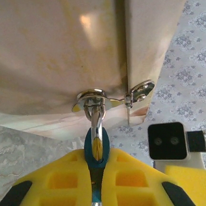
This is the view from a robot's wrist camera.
What's the distance from my viewpoint to the blue padlock at [89, 149] in cm?
8.2 centimetres
How far must the end effector travel sideways and vertically to aim directly at the blue padlock at [89, 149] in cm?
left 0.3 centimetres / up 1.3 centimetres
